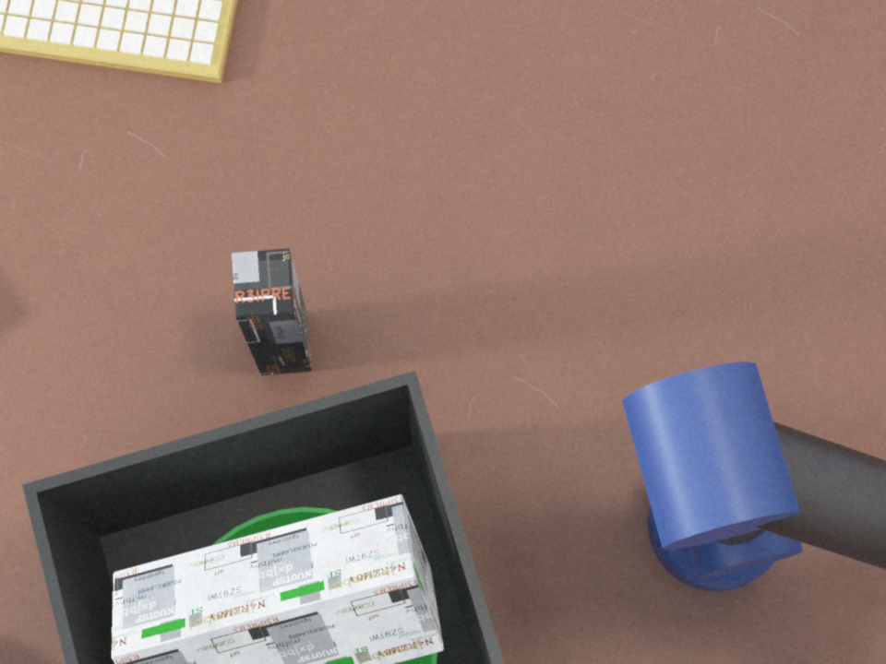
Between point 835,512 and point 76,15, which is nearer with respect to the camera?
point 835,512

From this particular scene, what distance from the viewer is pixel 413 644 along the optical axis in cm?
107.9

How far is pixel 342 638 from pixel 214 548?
0.335ft

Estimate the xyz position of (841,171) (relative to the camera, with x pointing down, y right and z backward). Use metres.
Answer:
(-0.129, 0.318, -1.394)

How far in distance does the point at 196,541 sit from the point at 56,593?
0.762 feet

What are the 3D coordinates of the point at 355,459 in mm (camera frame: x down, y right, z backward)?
(97, -66, -1322)

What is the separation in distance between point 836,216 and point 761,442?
509mm

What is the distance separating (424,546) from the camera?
1.31 m

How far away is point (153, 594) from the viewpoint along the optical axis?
108.3cm

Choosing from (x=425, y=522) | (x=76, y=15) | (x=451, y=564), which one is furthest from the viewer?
(x=76, y=15)

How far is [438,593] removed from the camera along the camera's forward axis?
130.7 centimetres

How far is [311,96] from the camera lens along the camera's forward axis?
140.7 cm

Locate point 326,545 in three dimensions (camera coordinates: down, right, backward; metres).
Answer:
(0.132, -0.072, -1.077)

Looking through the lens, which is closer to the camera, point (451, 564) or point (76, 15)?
point (451, 564)

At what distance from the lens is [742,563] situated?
119.6 centimetres

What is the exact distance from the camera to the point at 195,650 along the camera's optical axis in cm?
105.8

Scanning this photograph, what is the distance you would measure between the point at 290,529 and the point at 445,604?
0.805 feet

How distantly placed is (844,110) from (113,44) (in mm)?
590

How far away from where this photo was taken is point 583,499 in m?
1.33

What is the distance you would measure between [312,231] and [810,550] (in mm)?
457

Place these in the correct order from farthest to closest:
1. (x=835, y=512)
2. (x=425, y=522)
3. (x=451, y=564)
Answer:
(x=425, y=522) → (x=451, y=564) → (x=835, y=512)

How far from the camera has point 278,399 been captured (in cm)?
134.6

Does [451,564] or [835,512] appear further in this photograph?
[451,564]
